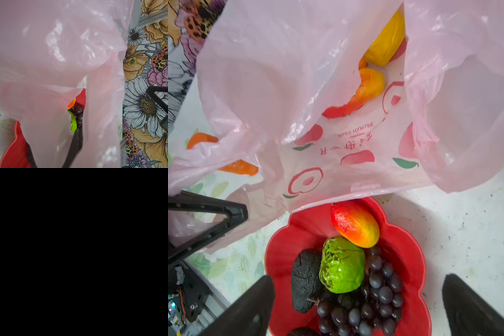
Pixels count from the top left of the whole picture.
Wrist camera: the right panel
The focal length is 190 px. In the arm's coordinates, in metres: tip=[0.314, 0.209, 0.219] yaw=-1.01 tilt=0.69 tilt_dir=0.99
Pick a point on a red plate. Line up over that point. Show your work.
Red plate: at (409, 256)
Where the gripper would land: (397, 237)
Offset right in the picture ≈ 0.013 m
Offset up in the picture ≈ -0.024 m
Picture right, in the arm's axes = (cos(yaw), sin(yaw)) = (cos(-1.01), sin(-1.01)) = (0.532, -0.847)
Picture up, in the arm's axes = (-sin(yaw), cos(yaw)) = (0.847, 0.532)
Move = offset right × picture right + offset up × picture up = 0.013 × (0.532, -0.847) + (-0.024) × (0.847, 0.532) = (-0.013, -0.024) m
Goal = tip + move = (0.314, 0.209) + (-0.013, -0.024) = (0.301, 0.185) m
Distance to move = √((-0.013)² + (-0.024)²) = 0.027 m
Lined up to begin with (within 0.02 m)? 0.027 ≥ 0.02, so no
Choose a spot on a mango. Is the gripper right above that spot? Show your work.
Mango: at (355, 224)
Where the gripper would land: (397, 237)
Offset right in the picture ≈ -0.050 m
Offset up in the picture ≈ 0.017 m
Picture right, in the arm's axes = (cos(yaw), sin(yaw)) = (cos(-1.01), sin(-1.01)) = (0.532, -0.847)
Picture up, in the arm's axes = (-sin(yaw), cos(yaw)) = (0.847, 0.532)
Move = offset right × picture right + offset up × picture up = -0.050 × (0.532, -0.847) + 0.017 × (0.847, 0.532) = (-0.012, 0.051) m
Goal = tip + move = (0.314, 0.209) + (-0.012, 0.051) = (0.302, 0.260) m
Distance to move = √((-0.012)² + 0.051²) = 0.052 m
Lined up (within 0.02 m)? 0.052 ≥ 0.02, so no
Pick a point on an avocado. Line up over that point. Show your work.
Avocado: at (306, 279)
Where the gripper would land: (397, 237)
Offset right in the picture ≈ -0.133 m
Offset up in the picture ≈ -0.060 m
Picture right, in the arm's axes = (cos(yaw), sin(yaw)) = (cos(-1.01), sin(-1.01)) = (0.532, -0.847)
Picture up, in the arm's axes = (-sin(yaw), cos(yaw)) = (0.847, 0.532)
Move = offset right × picture right + offset up × picture up = -0.133 × (0.532, -0.847) + (-0.060) × (0.847, 0.532) = (-0.122, 0.081) m
Goal = tip + move = (0.314, 0.209) + (-0.122, 0.081) = (0.192, 0.290) m
Distance to move = √((-0.122)² + 0.081²) = 0.146 m
Lined up to begin with (within 0.02 m)? 0.146 ≥ 0.02, so no
